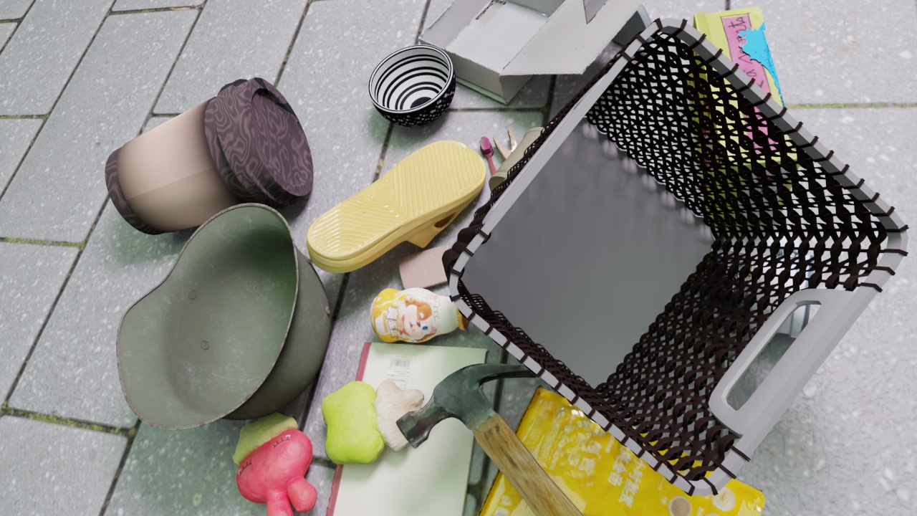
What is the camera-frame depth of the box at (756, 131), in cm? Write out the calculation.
Edge pixels: (718, 12), (734, 217)
Physical span across the line of sight ≈ 23.0 cm
Apparent span = √((734 − 718)² + (217 − 12)²) = 206 px
Focal length ≈ 660 px
Depth = focal length × physical span ÷ apparent span = 660 × 23.0 ÷ 206 = 73.7 cm
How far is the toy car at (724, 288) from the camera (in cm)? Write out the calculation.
Edge pixels: (724, 240), (724, 348)
Physical span across the line of sight ≈ 11.3 cm
Apparent span = 348 − 240 = 108 px
Depth = focal length × physical span ÷ apparent span = 660 × 11.3 ÷ 108 = 69.1 cm
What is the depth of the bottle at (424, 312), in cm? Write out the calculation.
Edge pixels: (370, 321), (467, 321)
Physical span across the line of sight ≈ 11.1 cm
Apparent span = 467 − 370 = 97 px
Depth = focal length × physical span ÷ apparent span = 660 × 11.1 ÷ 97 = 75.5 cm
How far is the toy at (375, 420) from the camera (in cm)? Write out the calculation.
Edge pixels: (322, 403), (422, 403)
Physical span across the line of sight ≈ 10.7 cm
Apparent span = 422 − 322 = 100 px
Depth = focal length × physical span ÷ apparent span = 660 × 10.7 ÷ 100 = 70.6 cm
